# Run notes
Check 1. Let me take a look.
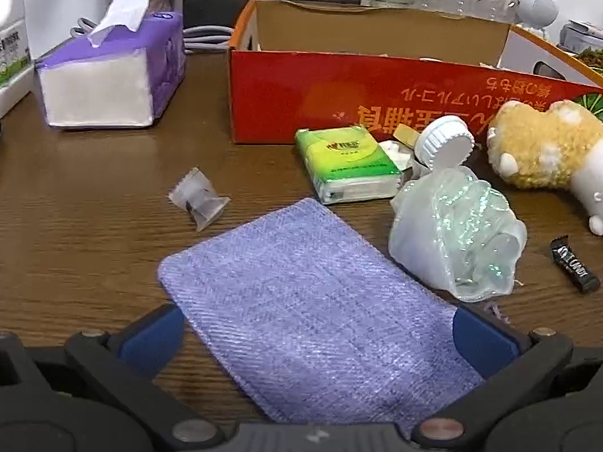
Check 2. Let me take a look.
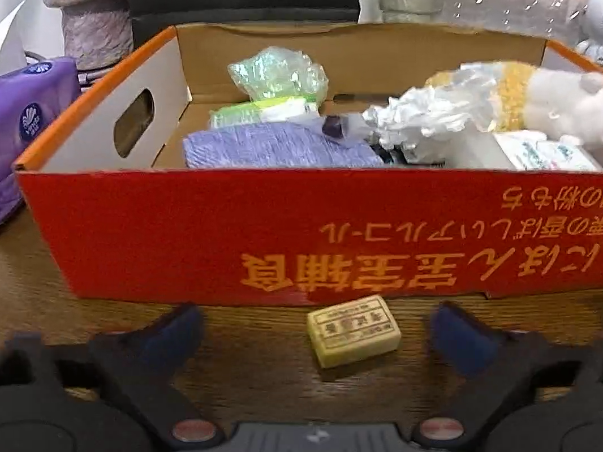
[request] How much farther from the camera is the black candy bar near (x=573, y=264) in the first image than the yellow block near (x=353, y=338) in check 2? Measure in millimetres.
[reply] 58 mm.
